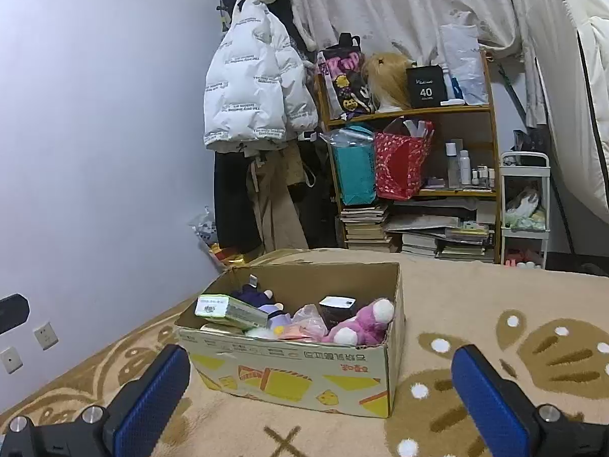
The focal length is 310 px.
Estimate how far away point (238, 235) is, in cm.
132.5
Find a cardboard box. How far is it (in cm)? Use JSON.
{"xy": [302, 374], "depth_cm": 28.8}
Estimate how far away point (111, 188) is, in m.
1.049
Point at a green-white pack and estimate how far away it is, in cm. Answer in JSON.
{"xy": [226, 308], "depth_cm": 32.3}
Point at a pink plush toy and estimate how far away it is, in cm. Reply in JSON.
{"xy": [363, 324], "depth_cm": 27.6}
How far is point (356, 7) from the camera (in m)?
1.087
